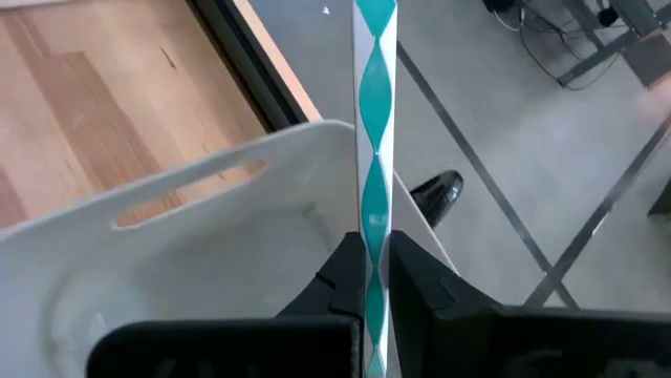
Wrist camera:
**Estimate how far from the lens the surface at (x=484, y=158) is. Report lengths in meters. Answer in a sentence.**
Looking through the camera, the surface at (x=484, y=158) is about 1.741 meters away.

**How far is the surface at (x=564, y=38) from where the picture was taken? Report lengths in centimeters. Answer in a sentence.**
From the viewpoint of this photo, the surface at (x=564, y=38) is 266.6 centimeters away.

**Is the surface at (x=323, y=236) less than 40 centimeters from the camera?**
yes

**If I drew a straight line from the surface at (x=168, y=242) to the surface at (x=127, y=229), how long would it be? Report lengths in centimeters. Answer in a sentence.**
The real-world distance between the surface at (x=168, y=242) and the surface at (x=127, y=229) is approximately 1.9 centimeters.

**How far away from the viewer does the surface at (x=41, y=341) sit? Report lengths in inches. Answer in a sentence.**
The distance between the lens and the surface at (x=41, y=341) is 5.5 inches.

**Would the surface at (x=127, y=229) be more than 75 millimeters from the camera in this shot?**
yes

